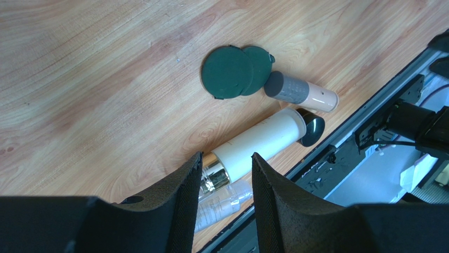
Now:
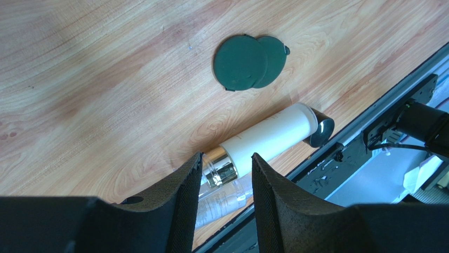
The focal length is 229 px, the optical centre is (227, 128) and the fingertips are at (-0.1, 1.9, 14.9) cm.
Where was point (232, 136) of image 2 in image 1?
[224, 142]
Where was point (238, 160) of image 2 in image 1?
[229, 165]
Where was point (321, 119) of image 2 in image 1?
[311, 120]
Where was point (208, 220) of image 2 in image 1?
[203, 226]
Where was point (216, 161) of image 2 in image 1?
[209, 168]
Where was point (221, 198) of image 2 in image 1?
[215, 203]
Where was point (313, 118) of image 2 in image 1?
[302, 123]
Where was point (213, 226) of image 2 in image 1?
[209, 232]
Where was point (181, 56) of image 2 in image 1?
[170, 68]
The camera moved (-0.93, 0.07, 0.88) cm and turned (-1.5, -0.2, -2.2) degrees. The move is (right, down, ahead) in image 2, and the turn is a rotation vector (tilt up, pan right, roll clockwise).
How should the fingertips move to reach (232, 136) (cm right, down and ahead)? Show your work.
Match in image 1: (224, 142)
Lens distortion: small
Corrected for the turn = (224, 142) rotated by (1.5, 0.2, 2.2) degrees = (224, 136)
Disparity in x = 224 − 232 = -8 px, too small to triangulate
Depth by eye ≈ 26.6 cm
Right of the camera = (x − centre x) × depth ÷ focal length = (232 − 227) × 26.6 ÷ 229 = 0.6 cm
Down from the camera = (y − centre y) × depth ÷ focal length = (136 − 128) × 26.6 ÷ 229 = 0.9 cm
From the fingertips = (right, down, depth) − fingertips = (0.6, 0.9, 26.6) − (-0.1, 1.9, 14.9) = (0.7, -1.0, 11.7) cm
If I closed now, would that point be between the fingertips? no
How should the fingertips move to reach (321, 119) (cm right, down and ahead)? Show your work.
Match in image 1: (311, 120)
Lens distortion: small, but there's too little parallax to triangulate reliably
Depth by eye ≈ 28.5 cm
Right of the camera = (x − centre x) × depth ÷ focal length = (321 − 227) × 28.5 ÷ 229 = 11.7 cm
Down from the camera = (y − centre y) × depth ÷ focal length = (119 − 128) × 28.5 ÷ 229 = -1.1 cm
From the fingertips = (right, down, depth) − fingertips = (11.7, -1.1, 28.5) − (-0.1, 1.9, 14.9) = (11.8, -3.0, 13.6) cm
If I closed now, would that point be between the fingertips? no
